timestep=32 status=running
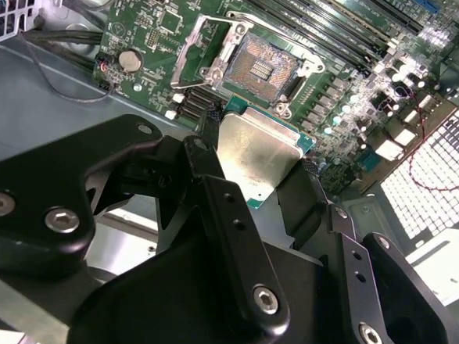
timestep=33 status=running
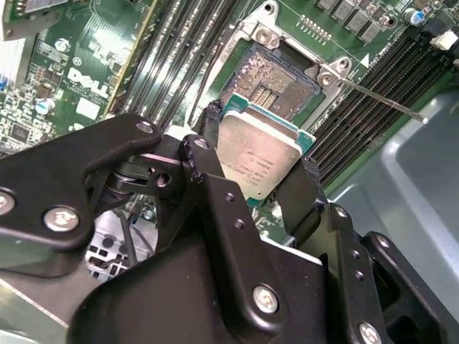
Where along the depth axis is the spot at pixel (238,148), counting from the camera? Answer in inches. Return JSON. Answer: {"estimate_in": 5.7}
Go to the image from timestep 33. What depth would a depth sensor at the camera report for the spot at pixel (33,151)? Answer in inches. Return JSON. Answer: {"estimate_in": 2.9}
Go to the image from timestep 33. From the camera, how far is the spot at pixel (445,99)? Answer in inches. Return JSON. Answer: {"estimate_in": 7.5}
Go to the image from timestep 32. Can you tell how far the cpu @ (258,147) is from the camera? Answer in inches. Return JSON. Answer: {"estimate_in": 5.6}
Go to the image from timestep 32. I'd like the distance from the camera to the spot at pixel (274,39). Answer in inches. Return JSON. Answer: {"estimate_in": 10.7}
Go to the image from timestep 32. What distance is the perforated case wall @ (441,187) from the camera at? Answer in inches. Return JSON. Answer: {"estimate_in": 10.1}
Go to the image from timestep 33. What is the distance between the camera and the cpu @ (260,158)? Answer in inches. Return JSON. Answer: {"estimate_in": 5.8}
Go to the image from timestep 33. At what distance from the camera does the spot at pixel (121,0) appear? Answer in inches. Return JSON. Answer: {"estimate_in": 6.6}
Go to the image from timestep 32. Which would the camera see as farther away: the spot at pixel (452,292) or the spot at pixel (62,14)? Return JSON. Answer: {"estimate": "spot at pixel (452,292)"}
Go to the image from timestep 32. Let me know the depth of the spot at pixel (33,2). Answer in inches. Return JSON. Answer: {"estimate_in": 10.5}
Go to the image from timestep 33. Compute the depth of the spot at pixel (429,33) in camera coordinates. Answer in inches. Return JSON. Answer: {"estimate_in": 6.1}
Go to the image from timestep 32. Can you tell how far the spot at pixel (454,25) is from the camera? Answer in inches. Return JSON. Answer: {"estimate_in": 10.3}
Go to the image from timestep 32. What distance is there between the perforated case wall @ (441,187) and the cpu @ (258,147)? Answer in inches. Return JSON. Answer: {"estimate_in": 7.9}
